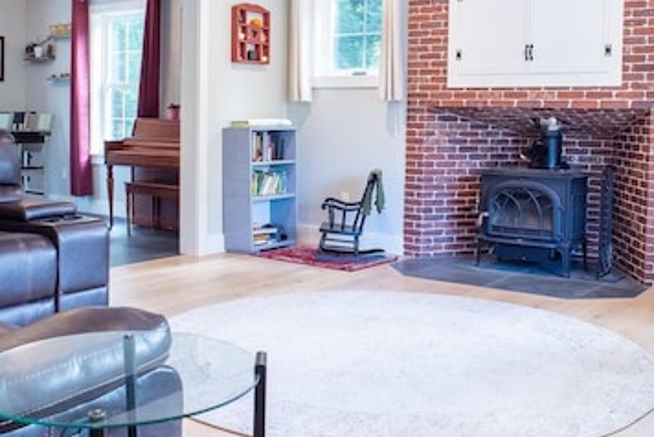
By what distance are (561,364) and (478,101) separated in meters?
2.56

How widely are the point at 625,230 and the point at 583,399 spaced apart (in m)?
2.78

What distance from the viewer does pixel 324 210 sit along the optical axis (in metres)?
6.43

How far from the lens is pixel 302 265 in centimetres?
564

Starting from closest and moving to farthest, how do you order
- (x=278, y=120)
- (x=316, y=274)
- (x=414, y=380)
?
(x=414, y=380)
(x=316, y=274)
(x=278, y=120)

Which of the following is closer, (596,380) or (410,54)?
(596,380)

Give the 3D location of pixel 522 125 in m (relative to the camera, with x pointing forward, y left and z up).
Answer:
(5.94, -1.48, 0.71)

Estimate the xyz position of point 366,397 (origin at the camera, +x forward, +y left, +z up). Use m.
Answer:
(3.05, -0.15, -0.68)

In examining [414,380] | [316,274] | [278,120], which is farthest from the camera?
[278,120]

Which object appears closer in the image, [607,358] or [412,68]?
[607,358]

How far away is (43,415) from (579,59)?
4.62m

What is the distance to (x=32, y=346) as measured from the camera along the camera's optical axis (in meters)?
1.49

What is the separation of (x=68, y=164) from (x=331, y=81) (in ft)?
11.6

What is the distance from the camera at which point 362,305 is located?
176 inches

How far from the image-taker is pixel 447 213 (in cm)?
605

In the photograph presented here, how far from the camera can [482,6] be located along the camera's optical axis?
5486 millimetres

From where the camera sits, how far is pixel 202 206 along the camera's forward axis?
19.5 ft

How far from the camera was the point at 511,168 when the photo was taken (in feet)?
19.8

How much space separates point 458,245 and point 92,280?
3.14 m

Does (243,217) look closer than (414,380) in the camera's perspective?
No

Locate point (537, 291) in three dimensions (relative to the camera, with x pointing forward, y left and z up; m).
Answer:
(4.95, -1.30, -0.44)

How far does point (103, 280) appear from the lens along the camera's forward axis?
3.91 metres

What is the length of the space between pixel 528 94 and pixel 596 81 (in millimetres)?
460
